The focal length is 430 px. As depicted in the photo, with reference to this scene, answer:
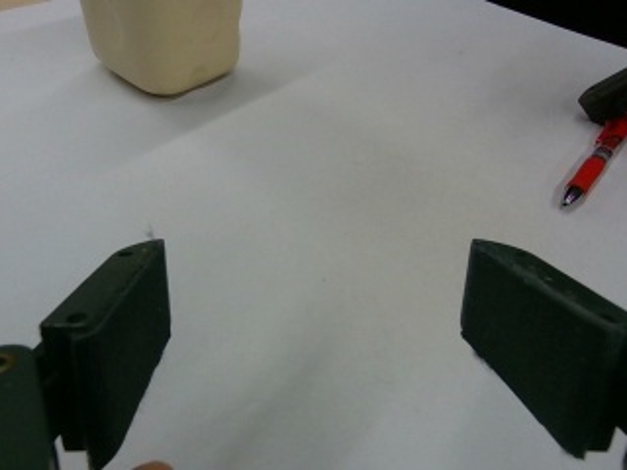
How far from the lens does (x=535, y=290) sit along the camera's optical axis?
0.265 feet

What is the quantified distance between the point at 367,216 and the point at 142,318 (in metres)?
0.164

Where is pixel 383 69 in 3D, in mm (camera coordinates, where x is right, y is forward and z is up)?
(56, 351, 135)

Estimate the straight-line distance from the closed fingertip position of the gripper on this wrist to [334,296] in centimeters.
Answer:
8.1

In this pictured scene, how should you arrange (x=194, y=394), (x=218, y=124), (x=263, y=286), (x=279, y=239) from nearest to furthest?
1. (x=194, y=394)
2. (x=263, y=286)
3. (x=279, y=239)
4. (x=218, y=124)

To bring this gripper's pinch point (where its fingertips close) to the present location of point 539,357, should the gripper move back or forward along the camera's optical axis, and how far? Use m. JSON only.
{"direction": "back", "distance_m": 0.032}

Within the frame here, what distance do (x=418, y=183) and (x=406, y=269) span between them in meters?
0.069

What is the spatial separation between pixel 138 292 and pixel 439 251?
172 mm

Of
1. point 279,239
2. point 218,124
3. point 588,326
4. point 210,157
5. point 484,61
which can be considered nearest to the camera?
point 588,326

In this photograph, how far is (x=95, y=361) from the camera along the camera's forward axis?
6.3 centimetres

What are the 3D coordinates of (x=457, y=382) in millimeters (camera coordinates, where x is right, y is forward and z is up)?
(57, 173, -59)

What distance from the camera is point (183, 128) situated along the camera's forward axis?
0.258 meters

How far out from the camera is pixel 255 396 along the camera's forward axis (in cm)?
15.4

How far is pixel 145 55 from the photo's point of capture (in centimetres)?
24.8

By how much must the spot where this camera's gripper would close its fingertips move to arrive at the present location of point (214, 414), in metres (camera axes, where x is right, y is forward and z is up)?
(-0.037, 0.035, -0.057)

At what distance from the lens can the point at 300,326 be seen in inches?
6.99

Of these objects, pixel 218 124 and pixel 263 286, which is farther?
pixel 218 124

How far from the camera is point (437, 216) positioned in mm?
239

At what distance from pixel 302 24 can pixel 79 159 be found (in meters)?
0.255

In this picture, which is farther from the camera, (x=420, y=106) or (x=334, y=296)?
(x=420, y=106)

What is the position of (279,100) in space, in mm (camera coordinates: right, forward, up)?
(-24, 296, 94)

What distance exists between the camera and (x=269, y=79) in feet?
1.029

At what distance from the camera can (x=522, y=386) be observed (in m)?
0.086

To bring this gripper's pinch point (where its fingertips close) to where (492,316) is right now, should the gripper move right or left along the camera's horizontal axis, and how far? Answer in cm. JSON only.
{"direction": "right", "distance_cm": 3.6}

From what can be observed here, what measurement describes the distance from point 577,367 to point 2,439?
84 mm

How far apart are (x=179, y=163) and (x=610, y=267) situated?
0.780ft

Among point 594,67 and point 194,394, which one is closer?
point 194,394
